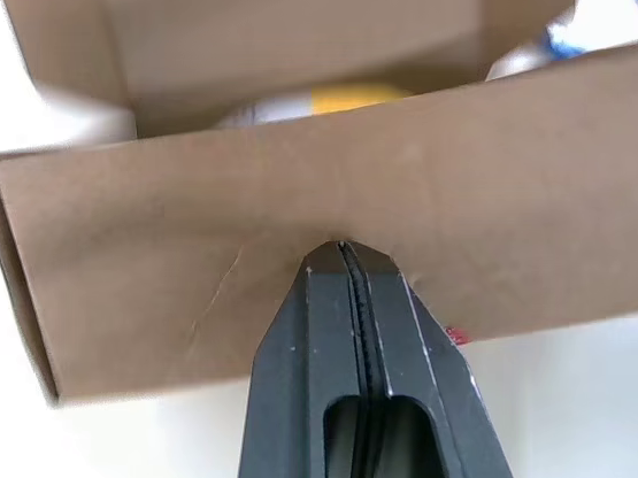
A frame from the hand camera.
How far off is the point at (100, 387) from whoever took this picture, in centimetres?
Depth: 10.4 centimetres.

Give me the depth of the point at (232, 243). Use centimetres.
The depth is 9.9 centimetres.

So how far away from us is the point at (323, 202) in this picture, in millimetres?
Roughly 100 millimetres.

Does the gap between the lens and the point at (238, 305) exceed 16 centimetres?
No

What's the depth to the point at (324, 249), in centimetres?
The point at (324, 249) sits about 8.9 centimetres away.

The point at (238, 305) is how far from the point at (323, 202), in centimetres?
Close to 3.0 centimetres.

